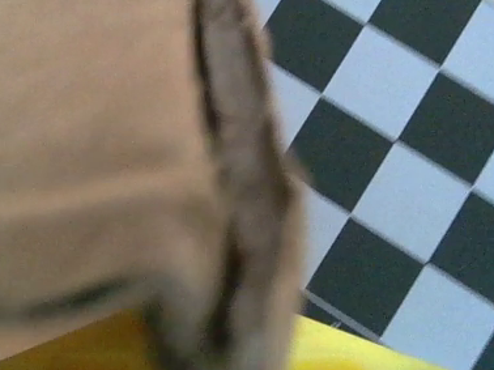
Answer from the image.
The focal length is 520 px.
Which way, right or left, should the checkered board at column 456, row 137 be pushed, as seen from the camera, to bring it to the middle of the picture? left
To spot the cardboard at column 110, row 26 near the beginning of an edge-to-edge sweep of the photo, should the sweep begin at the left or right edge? left
